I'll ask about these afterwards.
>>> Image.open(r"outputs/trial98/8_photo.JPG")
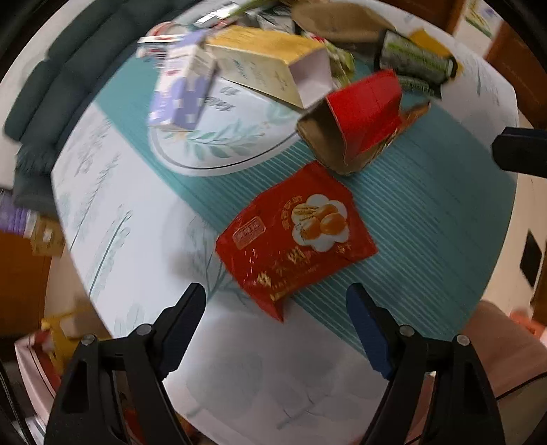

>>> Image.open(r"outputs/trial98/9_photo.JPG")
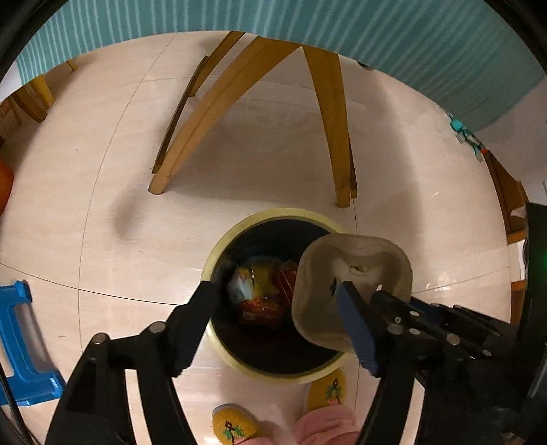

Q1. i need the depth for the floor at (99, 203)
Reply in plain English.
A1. From where the picture was taken, the floor at (99, 203) is about 457 millimetres away.

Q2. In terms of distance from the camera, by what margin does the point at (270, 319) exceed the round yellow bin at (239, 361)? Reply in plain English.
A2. Compared with the round yellow bin at (239, 361), the point at (270, 319) is farther from the lens by 214 millimetres.

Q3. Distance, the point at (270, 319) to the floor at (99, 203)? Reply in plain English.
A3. From the point at (270, 319) to the floor at (99, 203) it is 548 millimetres.

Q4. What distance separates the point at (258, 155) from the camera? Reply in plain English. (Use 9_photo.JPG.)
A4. The point at (258, 155) appears at a camera distance of 587 millimetres.

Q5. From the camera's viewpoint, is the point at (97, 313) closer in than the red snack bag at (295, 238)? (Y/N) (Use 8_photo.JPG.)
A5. N

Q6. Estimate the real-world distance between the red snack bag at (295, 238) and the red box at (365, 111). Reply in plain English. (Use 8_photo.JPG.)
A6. The actual distance between the red snack bag at (295, 238) and the red box at (365, 111) is close to 90 millimetres.

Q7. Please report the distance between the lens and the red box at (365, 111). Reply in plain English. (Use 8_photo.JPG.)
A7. Relative to the camera, the red box at (365, 111) sits at a depth of 110 millimetres.

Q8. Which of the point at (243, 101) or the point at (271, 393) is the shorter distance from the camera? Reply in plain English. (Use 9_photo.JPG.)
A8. Of the point at (271, 393) and the point at (243, 101), the one nearer the lens is the point at (271, 393).

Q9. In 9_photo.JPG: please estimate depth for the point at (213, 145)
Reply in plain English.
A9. The point at (213, 145) appears at a camera distance of 568 millimetres.

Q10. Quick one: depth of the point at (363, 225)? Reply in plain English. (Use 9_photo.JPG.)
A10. The distance from the camera to the point at (363, 225) is 588 millimetres.

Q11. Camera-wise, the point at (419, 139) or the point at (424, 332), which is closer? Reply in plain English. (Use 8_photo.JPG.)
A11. For the point at (419, 139) versus the point at (424, 332), closer to the camera is the point at (424, 332).

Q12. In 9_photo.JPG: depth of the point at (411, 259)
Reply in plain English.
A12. The point at (411, 259) appears at a camera distance of 594 millimetres.

